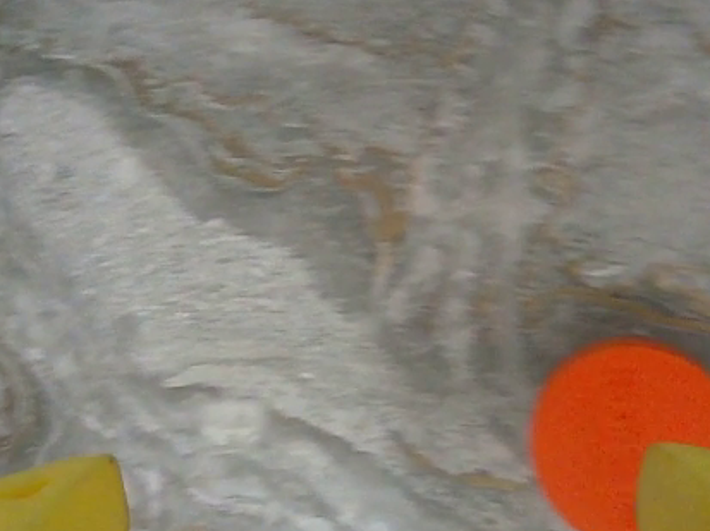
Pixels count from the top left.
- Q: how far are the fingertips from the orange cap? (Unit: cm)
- about 9.3 cm
